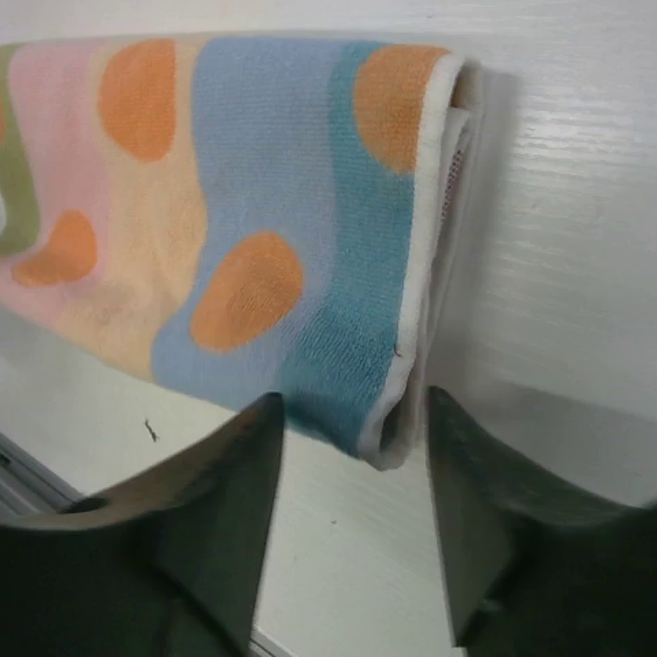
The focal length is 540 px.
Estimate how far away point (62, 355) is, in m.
0.315
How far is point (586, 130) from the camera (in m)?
0.137
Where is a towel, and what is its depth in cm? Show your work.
Pixel: (229, 205)
Opposite edges: (173, 389), (238, 36)
Span in pixels = √((238 - 173)² + (389 - 36)²) = 359 px
Physical span ≈ 11.9 cm
Distance from the camera = focal length × physical span / span in pixels = 540 × 11.9 / 359 = 17.9 cm
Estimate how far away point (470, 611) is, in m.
0.085
